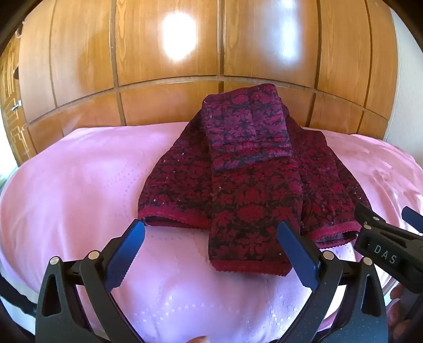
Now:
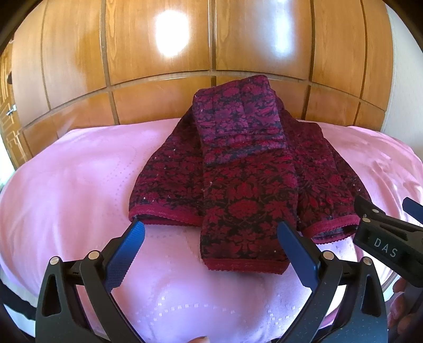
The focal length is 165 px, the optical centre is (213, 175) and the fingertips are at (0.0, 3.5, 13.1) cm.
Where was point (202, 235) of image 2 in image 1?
[211, 237]
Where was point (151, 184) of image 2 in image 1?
[161, 186]
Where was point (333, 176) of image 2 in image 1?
[335, 184]
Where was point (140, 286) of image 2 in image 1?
[146, 286]
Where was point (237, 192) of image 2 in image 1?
[245, 197]
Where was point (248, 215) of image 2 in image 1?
[256, 219]
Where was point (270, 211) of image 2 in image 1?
[276, 216]
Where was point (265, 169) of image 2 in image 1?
[272, 176]
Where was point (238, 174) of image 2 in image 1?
[246, 179]
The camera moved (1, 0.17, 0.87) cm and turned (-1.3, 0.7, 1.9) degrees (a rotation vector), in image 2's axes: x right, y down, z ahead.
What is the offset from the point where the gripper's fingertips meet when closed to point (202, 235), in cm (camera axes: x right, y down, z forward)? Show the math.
Match in image 1: (211, 237)
Lens distortion: small
Without the rotation = (211, 237) rotated by (1.3, -0.7, -1.9) degrees = (211, 233)
Disparity in x = 211 - 202 = 9 px, too small to triangulate
Depth by eye ≈ 18.0 cm
Right of the camera ≈ -1.2 cm
Down from the camera ≈ 6.9 cm
From the fingertips = (right, down, depth) - fingertips = (-1.2, 6.9, 18.0) - (0.0, 3.5, 13.1) = (-1.2, 3.4, 4.9) cm
Would closing now pinch that exact spot? no
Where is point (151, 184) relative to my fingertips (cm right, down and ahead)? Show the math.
Match in image 1: (161, 186)
Lens distortion: small
Without the rotation = (161, 186) rotated by (1.3, -0.7, -1.9) degrees = (159, 184)
Disparity in x = 159 - 151 = 8 px, too small to triangulate
Depth by eye ≈ 23.4 cm
Right of the camera ≈ -9.2 cm
Down from the camera ≈ 1.3 cm
From the fingertips = (right, down, depth) - fingertips = (-9.2, 1.3, 23.4) - (0.0, 3.5, 13.1) = (-9.2, -2.2, 10.3) cm
Would closing now pinch that exact spot? no
